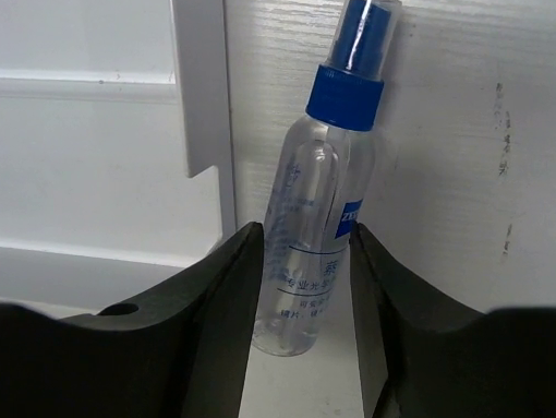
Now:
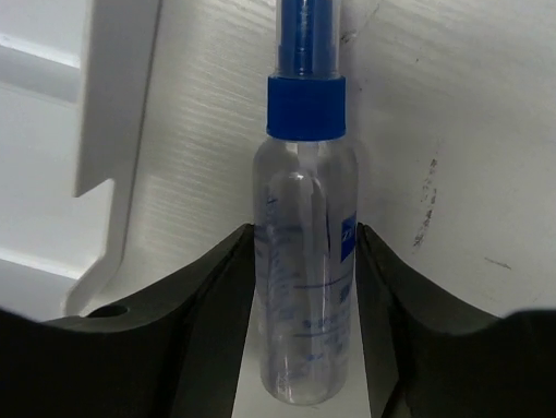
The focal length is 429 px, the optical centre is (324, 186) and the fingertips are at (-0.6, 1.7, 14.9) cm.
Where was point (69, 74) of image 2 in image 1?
[167, 90]
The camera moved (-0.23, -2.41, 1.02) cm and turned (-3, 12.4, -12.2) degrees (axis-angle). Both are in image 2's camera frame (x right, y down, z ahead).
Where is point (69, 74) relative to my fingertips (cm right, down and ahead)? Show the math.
Same point in image 1: (167, 90)
Lens distortion: small
Without the rotation = (167, 90) rotated by (3, -12.4, 12.2) degrees = (79, 9)
Parallax in y = 9 - 74 = -65 px
Pixels from centre = 9 - 186 = -177 px
Depth = (focal length * move down - pixels from centre * move ahead) / parallax = (429 * (-2.41) - (-177) * 1.02) / (-65) = (-1033.89 - (-180.54)) / (-65) = -853.35 / (-65) = 13.1 cm
Right of the camera = (x - centre x) * depth / focal length = (69 - 324) * 13.1 / 429 = -7.8 cm
Down from the camera = (y - centre y) * depth / focal length = (74 - 186) * 13.1 / 429 = -3.4 cm
Offset = (right, down, depth) - fingertips = (-7.8, -3.4, 13.1) - (-0.6, 1.7, 14.9) = (-7.2, -5.1, -1.8) cm
If I closed now, would that point be between the fingertips? no
